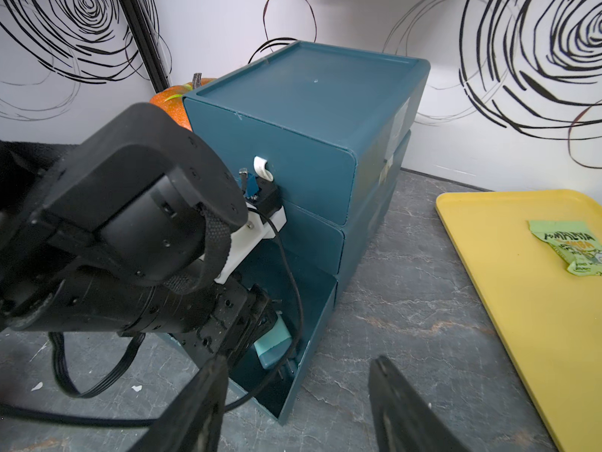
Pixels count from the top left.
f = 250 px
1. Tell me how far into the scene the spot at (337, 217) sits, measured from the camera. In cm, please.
22.4
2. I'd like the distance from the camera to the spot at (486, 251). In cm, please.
39.2
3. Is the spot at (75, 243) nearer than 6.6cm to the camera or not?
No
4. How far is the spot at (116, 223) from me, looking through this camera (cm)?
11.6
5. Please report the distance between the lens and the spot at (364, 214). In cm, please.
26.8
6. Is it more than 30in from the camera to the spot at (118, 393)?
No
